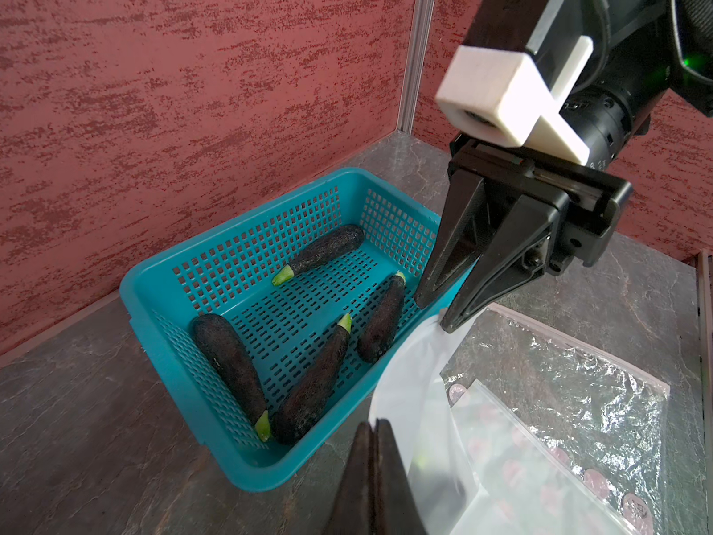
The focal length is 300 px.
- Which is at less depth: the basket near (171, 264) or the surface at (357, 327)?
- the basket near (171, 264)
- Please determine how far apart the surface at (550, 104) and the basket near (171, 264) are. Use centimeters. A rough figure will do. Say it as you would aloud.
- thirty-seven centimetres
- Tell me the distance between the camera and the surface at (520, 119). Use centimeters. A rough figure will do. Say it as you would aloud.
- eleven centimetres
- Need to know the nearer one: the surface at (375, 313) or the surface at (583, 118).
- the surface at (583, 118)
- Please tell me the depth of the surface at (145, 401) as seen from the camera. Use centimeters. A rough figure will do. Say it as you would aloud.
- thirty-five centimetres
